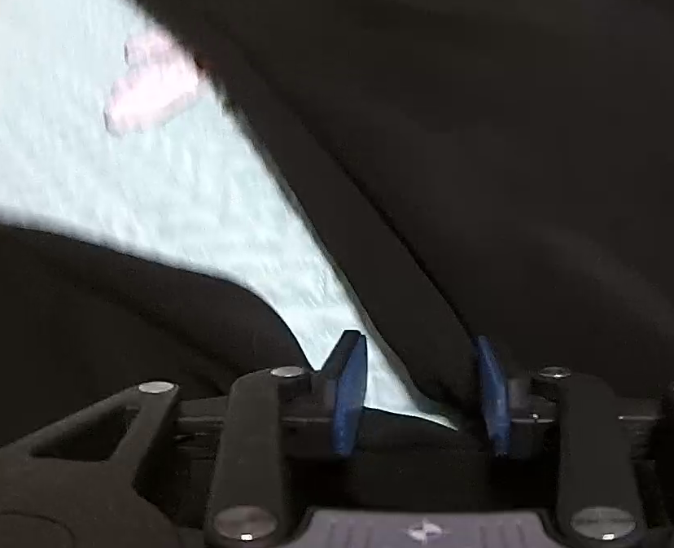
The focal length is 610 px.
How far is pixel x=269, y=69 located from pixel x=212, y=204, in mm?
94 millimetres
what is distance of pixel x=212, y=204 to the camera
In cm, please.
27.0 centimetres
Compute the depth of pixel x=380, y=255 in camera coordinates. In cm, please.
20.1 centimetres
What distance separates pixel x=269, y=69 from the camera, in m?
0.317 metres
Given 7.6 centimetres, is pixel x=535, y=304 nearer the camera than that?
no
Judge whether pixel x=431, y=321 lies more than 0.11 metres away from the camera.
yes
